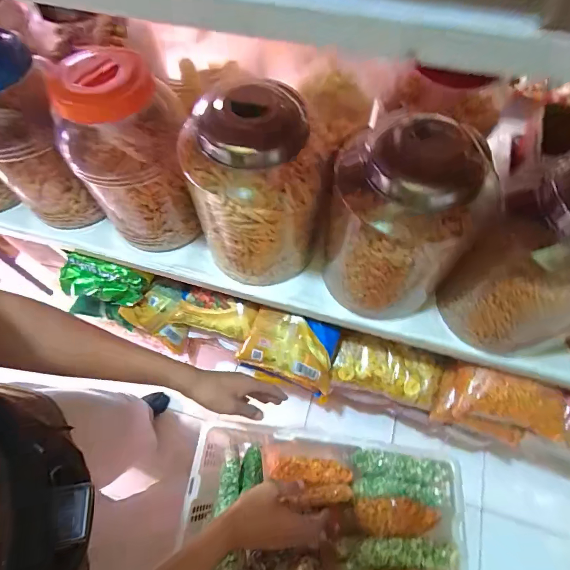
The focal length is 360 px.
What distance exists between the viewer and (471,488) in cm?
119.8

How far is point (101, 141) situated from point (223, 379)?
0.478 metres

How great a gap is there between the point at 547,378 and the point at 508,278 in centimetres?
27.3

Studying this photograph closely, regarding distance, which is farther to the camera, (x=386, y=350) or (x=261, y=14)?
(x=386, y=350)

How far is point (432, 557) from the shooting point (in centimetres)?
56.5

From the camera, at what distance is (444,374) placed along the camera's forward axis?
2.903 feet

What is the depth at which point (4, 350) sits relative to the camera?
37.6 cm

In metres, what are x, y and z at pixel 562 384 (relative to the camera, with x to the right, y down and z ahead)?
(0.551, 0.198, 0.717)

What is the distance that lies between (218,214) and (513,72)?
0.453 m

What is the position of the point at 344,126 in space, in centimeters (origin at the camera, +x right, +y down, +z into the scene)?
(14.4, -38.5, 87.8)

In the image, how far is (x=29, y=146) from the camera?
0.705 metres

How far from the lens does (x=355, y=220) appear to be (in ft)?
1.991

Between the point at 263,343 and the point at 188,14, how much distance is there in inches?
25.50

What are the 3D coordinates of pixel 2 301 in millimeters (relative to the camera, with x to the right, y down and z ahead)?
(-284, 16, 363)

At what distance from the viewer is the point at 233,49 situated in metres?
0.843

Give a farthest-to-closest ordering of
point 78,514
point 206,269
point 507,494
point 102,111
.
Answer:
1. point 507,494
2. point 206,269
3. point 102,111
4. point 78,514

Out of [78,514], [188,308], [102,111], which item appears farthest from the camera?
[188,308]

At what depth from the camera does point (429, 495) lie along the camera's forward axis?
1.955ft

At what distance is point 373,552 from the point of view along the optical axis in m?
0.541

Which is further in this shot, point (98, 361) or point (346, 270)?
point (346, 270)

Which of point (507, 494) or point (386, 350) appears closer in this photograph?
point (386, 350)

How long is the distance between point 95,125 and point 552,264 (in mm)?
780

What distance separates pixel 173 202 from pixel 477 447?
3.424 feet
